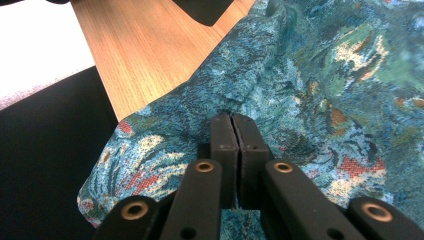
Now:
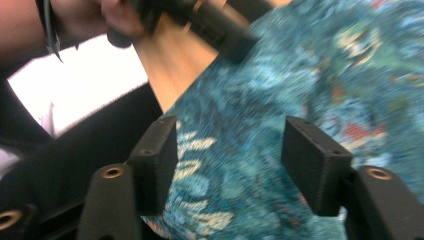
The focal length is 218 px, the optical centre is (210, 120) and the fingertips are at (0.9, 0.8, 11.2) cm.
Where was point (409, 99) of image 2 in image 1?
[419, 133]
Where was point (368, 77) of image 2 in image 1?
[372, 98]
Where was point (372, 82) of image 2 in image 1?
[377, 106]
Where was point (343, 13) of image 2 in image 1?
[348, 6]
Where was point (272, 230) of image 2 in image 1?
out of view
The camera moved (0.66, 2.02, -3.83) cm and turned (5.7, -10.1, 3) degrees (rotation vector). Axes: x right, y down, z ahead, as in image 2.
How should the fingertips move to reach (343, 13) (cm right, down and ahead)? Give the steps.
Match in image 1: (348, 6)
Lens distortion: small
Corrected for the turn = (348, 6) rotated by (-5.7, 10.1, -3) degrees = (393, 11)
Shift in x = 393 - 343 = 50 px
Pixels from centre = 393 - 210 = 183 px
Depth = (focal length * move right - pixels from centre * move ahead) / shift = (218 * 0.66 - 183 * (-3.83)) / 50 = (143.88 - (-700.89)) / 50 = 844.77 / 50 = 16.9 cm
Right of the camera = (x - centre x) * depth / focal length = (343 - 210) * 16.9 / 218 = 10.3 cm
Down from the camera = (y - centre y) * depth / focal length = (13 - 120) * 16.9 / 218 = -8.3 cm
Offset = (right, down, depth) - fingertips = (10.3, -8.3, 16.9) - (0.9, 0.8, 11.2) = (9.4, -9.1, 5.7) cm
If I closed now, would that point be between the fingertips? no
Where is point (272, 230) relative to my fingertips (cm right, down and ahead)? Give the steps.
Match in image 1: out of view, so can't triangulate
Estimated depth: about 10.7 cm
Right of the camera = (x - centre x) * depth / focal length = (272 - 210) * 10.7 / 218 = 3.0 cm
Down from the camera = (y - centre y) * depth / focal length = (230 - 120) * 10.7 / 218 = 5.4 cm
Offset = (right, down, depth) - fingertips = (3.0, 5.4, 10.7) - (0.9, 0.8, 11.2) = (2.1, 4.6, -0.5) cm
If I closed now, would that point be between the fingertips? no
